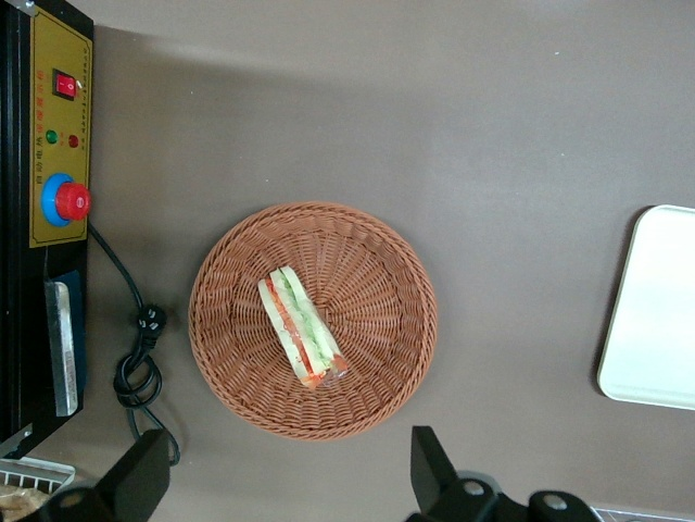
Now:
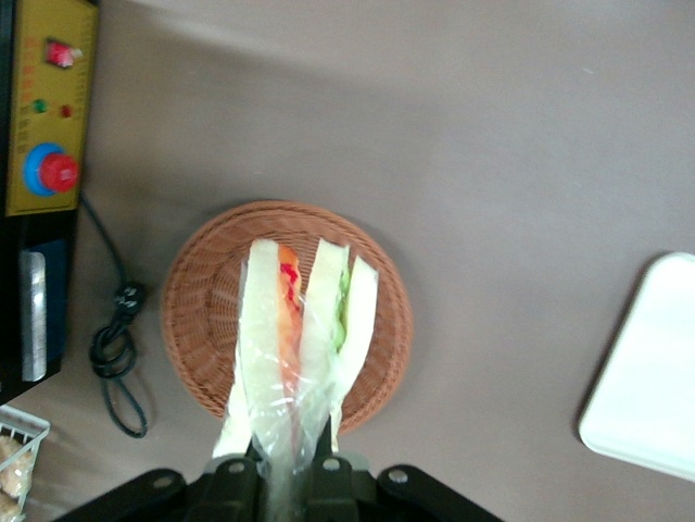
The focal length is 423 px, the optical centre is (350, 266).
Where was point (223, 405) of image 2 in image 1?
[260, 412]
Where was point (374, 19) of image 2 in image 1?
[360, 25]
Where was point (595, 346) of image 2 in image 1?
[600, 301]
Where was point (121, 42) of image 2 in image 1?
[117, 71]
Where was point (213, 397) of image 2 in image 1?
[250, 406]
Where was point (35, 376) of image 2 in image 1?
[68, 411]
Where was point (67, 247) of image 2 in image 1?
[81, 278]
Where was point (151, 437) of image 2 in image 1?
[184, 463]
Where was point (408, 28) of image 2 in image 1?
[393, 31]
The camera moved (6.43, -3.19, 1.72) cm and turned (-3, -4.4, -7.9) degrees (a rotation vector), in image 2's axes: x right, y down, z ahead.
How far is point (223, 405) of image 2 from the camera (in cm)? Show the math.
Same point in image 1: (260, 412)
Lens distortion: small
Without the rotation = (260, 412) rotated by (3, 4.4, 7.9) degrees = (277, 375)
Shift in x = 277 − 223 = 54 px
Pixels from centre = 277 − 350 = -73 px
Depth = (focal length × move right − pixels from centre × move ahead) ÷ shift = (423 × 6.43 − (-73) × 1.72) ÷ 54 = (2719.89 − (-125.56)) ÷ 54 = 2845.45 ÷ 54 = 52.7 cm
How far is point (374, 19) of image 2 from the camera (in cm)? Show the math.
Same point in image 1: (360, 25)
Lens distortion: small
Without the rotation = (360, 25) rotated by (3, 4.4, 7.9) degrees = (429, -1)
Shift in x = 429 − 374 = 55 px
Pixels from centre = 429 − 350 = 79 px
Depth = (focal length × move right − pixels from centre × move ahead) ÷ shift = (423 × 6.43 − 79 × 1.72) ÷ 55 = (2719.89 − 135.88) ÷ 55 = 2584.01 ÷ 55 = 47.0 cm
